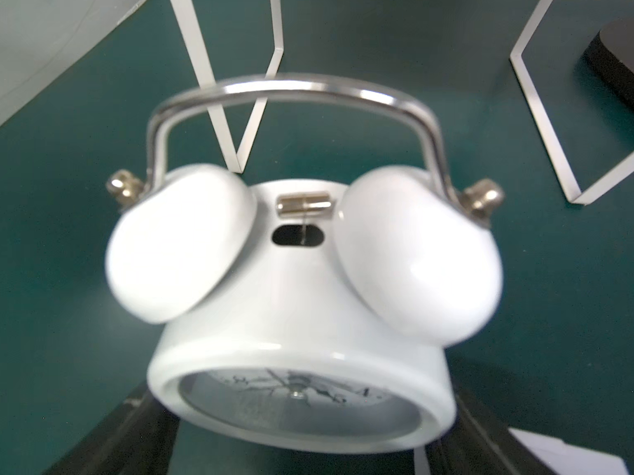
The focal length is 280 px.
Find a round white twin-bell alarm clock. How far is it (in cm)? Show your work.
Pixel: (313, 287)
Edges: (106, 260), (501, 266)
Size in pixels = sqrt((501 - 106)**2 + (266 - 260)**2) = 395 px
Real size ~ 9.0 cm
Depth = focal length * real size / size in pixels = 280 * 9.0 / 395 = 6.4 cm
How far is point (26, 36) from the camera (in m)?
0.367
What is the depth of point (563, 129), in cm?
27.7
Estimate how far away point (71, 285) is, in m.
0.219
